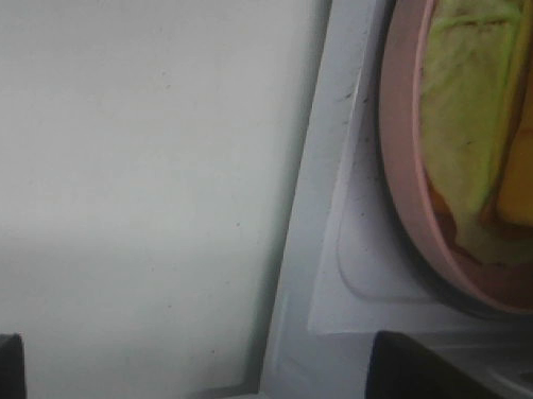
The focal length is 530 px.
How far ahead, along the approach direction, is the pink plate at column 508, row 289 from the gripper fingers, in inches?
4.9 inches

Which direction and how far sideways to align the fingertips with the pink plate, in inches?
right by 5.9 inches

